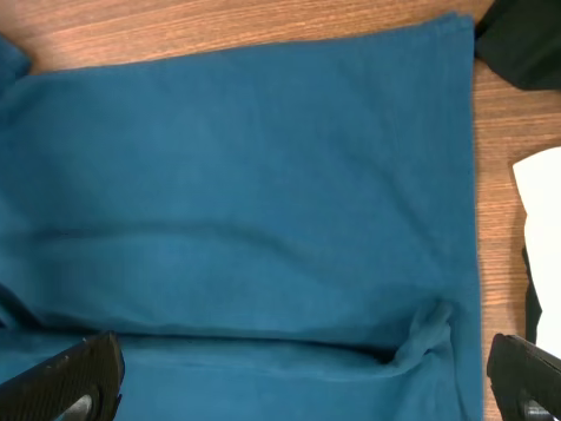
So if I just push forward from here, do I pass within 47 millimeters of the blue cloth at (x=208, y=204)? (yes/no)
No
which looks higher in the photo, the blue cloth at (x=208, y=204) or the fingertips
The blue cloth at (x=208, y=204)
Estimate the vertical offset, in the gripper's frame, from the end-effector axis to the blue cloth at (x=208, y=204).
6.4 centimeters down
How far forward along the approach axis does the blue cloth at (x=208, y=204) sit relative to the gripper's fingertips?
Approx. 23.9 centimeters
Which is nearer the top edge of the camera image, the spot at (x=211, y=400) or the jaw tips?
The jaw tips
